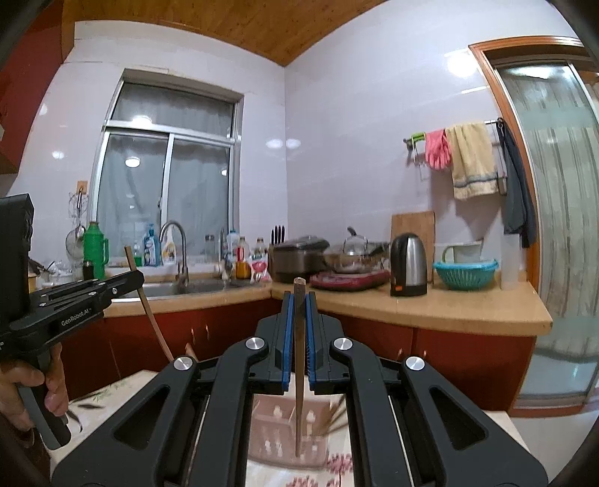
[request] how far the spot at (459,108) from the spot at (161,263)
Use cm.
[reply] The distance of the spot at (459,108) from the spot at (161,263) is about 196.5 cm.
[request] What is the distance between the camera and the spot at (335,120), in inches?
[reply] In camera coordinates, the spot at (335,120) has a depth of 59.5 in.
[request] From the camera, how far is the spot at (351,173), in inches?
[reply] Seen from the camera, the spot at (351,173) lies at a depth of 56.3 in.
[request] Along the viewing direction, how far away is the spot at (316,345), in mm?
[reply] Seen from the camera, the spot at (316,345) lies at a depth of 82 mm.
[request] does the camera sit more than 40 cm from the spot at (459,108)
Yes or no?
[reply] yes
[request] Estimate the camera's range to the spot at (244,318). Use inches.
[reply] The estimated depth of the spot at (244,318) from the camera is 39.7 in.
